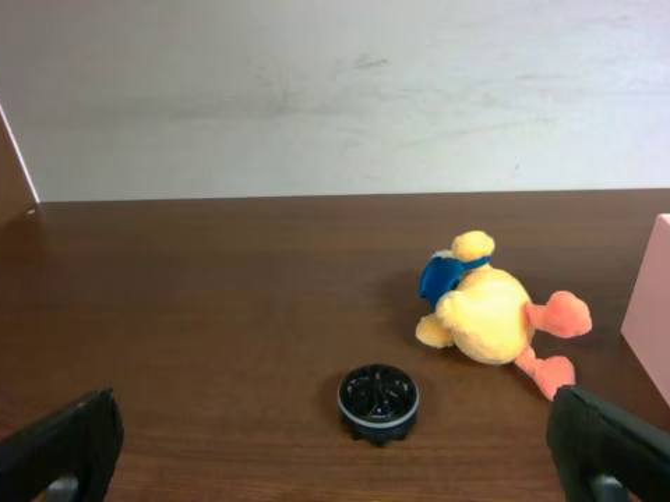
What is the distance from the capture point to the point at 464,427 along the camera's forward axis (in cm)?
28.9

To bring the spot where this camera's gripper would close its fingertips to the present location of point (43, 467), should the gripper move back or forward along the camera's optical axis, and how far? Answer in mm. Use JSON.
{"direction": "back", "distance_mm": 24}

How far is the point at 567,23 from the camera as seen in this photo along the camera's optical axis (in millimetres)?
495

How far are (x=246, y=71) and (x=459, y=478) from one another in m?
0.50

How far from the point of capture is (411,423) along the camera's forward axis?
0.28 metres

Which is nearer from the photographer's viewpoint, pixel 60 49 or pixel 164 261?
pixel 164 261

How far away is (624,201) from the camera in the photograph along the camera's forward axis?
0.55m

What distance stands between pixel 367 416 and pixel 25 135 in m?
0.64

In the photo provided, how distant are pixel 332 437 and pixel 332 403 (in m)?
0.03

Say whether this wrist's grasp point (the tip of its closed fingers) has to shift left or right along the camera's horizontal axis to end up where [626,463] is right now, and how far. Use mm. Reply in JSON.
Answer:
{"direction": "right", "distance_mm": 47}

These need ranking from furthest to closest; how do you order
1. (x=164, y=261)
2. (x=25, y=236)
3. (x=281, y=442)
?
(x=25, y=236), (x=164, y=261), (x=281, y=442)

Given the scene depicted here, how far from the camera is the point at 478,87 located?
540 mm

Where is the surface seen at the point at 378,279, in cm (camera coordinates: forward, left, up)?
(44.4, -4.3, -2.8)

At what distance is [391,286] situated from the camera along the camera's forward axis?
431mm

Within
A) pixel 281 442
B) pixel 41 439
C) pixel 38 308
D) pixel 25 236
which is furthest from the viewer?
pixel 25 236

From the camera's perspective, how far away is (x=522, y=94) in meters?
0.54

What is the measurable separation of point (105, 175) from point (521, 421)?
0.62m

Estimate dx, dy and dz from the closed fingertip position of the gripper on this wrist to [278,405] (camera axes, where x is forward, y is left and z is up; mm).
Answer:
(221, 39, -74)

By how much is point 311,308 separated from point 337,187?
25.9cm

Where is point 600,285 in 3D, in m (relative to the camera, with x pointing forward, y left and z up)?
(0.408, -0.242, -0.031)

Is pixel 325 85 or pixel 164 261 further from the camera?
pixel 325 85

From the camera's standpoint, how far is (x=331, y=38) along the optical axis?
53.2 cm

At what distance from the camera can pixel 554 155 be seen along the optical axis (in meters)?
0.57

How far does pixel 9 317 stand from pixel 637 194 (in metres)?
0.72

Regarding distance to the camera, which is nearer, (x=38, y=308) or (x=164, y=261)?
(x=38, y=308)

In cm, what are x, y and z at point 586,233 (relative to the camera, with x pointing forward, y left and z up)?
(49.1, -27.5, 1.9)

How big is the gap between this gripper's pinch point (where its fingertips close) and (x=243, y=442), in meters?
0.22
